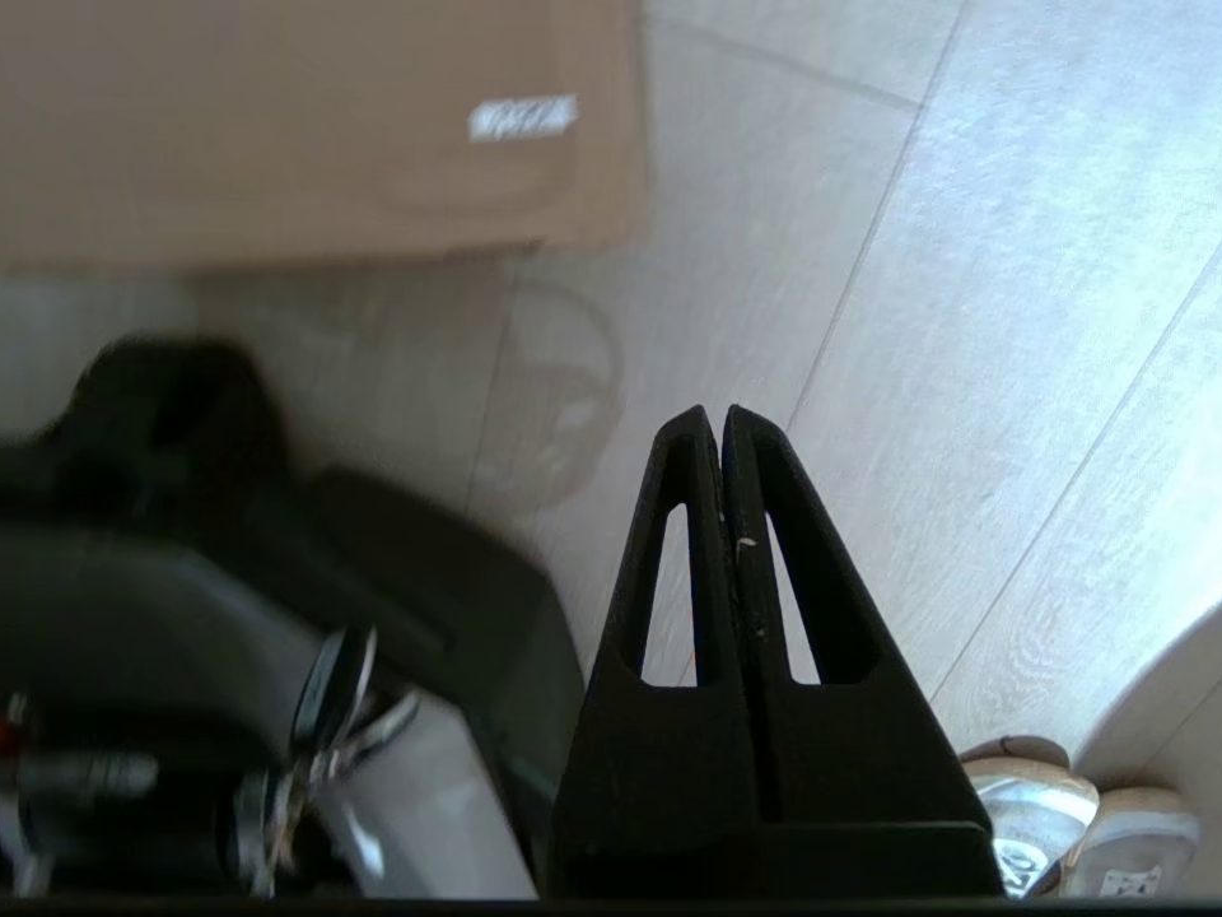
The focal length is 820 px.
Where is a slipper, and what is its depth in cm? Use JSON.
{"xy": [1130, 857], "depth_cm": 68.8}
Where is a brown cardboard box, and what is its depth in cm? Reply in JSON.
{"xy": [112, 131], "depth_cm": 36.5}
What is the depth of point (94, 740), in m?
0.40
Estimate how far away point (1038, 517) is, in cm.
57.1
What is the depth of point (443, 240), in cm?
36.0
